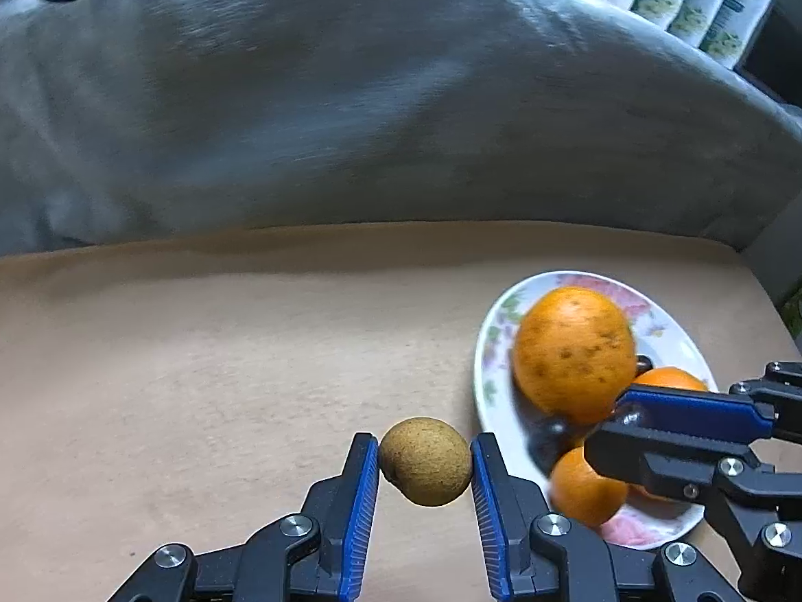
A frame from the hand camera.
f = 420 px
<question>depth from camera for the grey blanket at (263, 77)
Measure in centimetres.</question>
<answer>17.1 centimetres</answer>
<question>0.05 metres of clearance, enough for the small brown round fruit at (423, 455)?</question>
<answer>yes</answer>
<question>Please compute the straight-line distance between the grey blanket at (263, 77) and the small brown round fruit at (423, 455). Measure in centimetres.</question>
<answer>19.0 centimetres</answer>
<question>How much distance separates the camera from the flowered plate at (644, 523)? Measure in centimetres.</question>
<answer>18.8 centimetres</answer>
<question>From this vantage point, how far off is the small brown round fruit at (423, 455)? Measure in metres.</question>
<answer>0.109 metres</answer>
